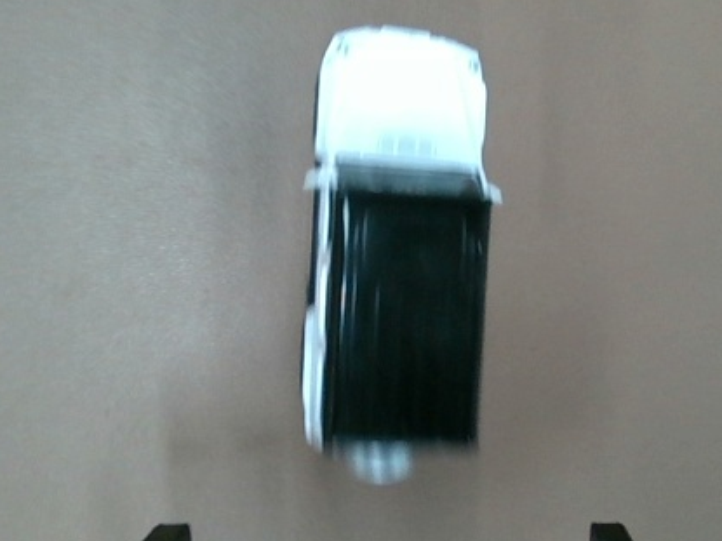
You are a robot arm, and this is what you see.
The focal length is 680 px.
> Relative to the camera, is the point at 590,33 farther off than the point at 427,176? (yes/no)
Yes
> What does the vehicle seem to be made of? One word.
Plastic
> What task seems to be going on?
The gripper seems to be positioned over a toy vehicle, possibly to pick it up.
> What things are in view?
A white toy vehicle with a black roof on a plain brownish surface, and two dark gripper tips at the bottom edge.
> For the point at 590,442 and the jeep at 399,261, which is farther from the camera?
point at 590,442
